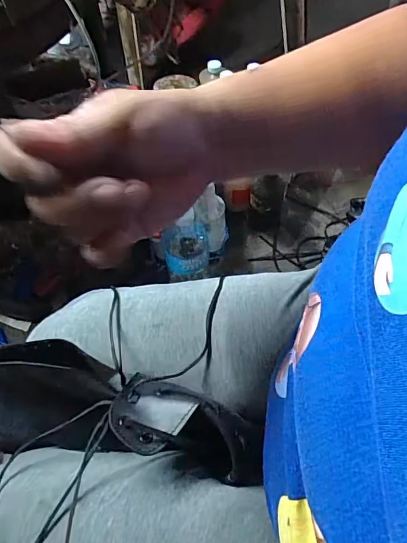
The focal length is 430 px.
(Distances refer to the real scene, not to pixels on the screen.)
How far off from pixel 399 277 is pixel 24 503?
0.280 meters

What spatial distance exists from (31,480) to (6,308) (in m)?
0.595

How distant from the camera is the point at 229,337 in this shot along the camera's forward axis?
34.0 centimetres

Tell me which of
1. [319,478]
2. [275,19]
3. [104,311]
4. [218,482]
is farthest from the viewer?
[275,19]

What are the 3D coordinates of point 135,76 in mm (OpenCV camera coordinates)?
(-161, -472, 1047)

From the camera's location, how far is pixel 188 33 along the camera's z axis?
3.437 feet

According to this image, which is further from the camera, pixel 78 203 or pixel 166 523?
pixel 166 523

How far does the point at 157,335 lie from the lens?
346 mm

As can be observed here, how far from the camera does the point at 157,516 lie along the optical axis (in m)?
0.280

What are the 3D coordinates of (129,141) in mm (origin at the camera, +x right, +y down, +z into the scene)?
(-39, -69, 232)

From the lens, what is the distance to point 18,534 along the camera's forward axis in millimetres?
284

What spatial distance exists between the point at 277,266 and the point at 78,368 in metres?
0.618

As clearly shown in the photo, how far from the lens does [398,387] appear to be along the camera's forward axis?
0.142 meters

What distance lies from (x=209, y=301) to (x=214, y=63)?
0.790 metres

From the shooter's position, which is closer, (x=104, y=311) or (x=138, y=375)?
(x=138, y=375)

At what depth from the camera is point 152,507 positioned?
28.4 cm

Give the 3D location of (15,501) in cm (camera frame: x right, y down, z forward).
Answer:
(-12.4, 15.3, 29.6)

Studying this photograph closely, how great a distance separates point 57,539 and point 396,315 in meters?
0.261

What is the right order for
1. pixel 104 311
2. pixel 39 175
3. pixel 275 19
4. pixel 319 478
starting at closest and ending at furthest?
pixel 319 478, pixel 39 175, pixel 104 311, pixel 275 19

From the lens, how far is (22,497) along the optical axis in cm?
29.7

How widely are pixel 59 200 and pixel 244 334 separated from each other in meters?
0.181

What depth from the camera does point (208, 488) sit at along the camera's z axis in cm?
29.9
